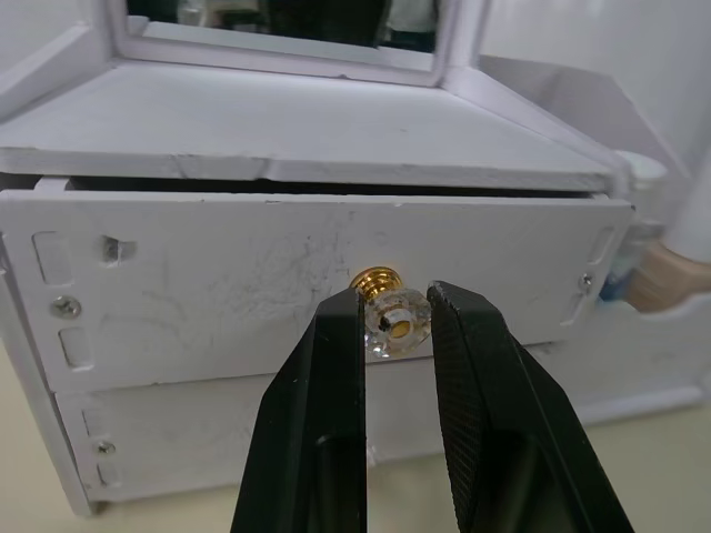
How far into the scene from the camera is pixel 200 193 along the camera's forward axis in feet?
0.300

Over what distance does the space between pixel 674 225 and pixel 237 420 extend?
18.6cm

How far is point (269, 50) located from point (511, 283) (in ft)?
0.485

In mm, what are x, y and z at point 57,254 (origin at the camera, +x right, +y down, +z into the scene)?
(-60, -2, 88)

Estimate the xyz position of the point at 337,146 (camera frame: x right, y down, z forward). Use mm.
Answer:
(-4, -28, 104)

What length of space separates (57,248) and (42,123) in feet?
0.088

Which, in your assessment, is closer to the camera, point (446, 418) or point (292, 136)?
point (446, 418)

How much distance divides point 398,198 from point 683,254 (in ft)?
0.494

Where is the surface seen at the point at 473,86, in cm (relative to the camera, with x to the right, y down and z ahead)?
(5.3, -7.8, 19.2)

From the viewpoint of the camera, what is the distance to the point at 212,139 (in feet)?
0.318

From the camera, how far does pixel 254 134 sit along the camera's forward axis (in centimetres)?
10.4

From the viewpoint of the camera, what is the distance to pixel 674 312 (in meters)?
0.174

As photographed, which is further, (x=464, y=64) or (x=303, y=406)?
(x=464, y=64)

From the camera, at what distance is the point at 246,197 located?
0.306 ft

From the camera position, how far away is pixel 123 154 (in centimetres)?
8.3

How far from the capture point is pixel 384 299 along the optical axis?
0.098 m

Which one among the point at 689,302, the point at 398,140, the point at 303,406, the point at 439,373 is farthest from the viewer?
the point at 689,302

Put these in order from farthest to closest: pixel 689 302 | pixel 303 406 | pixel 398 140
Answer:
pixel 689 302 > pixel 398 140 > pixel 303 406

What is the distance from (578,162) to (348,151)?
0.066 metres

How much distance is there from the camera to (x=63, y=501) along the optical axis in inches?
5.34

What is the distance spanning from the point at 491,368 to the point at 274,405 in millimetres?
34

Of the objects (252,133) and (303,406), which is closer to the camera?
(303,406)

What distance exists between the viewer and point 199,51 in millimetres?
187
